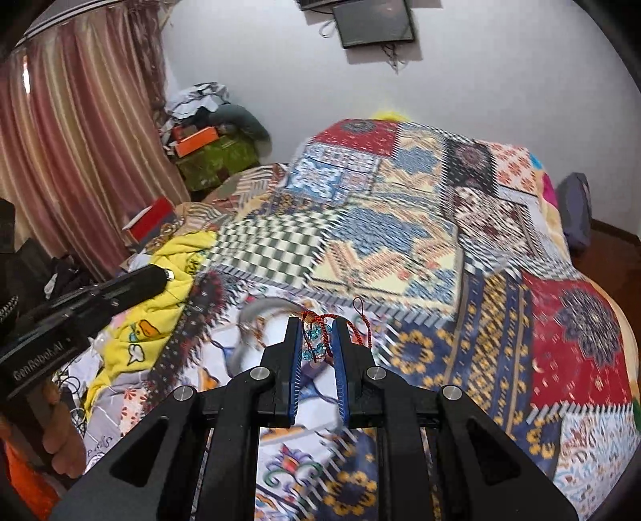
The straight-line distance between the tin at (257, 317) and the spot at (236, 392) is 190 mm.
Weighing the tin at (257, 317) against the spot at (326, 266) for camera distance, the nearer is the tin at (257, 317).
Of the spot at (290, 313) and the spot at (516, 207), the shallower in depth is the spot at (290, 313).
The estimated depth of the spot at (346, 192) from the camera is 576 mm.
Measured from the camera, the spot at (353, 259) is 286 mm away.
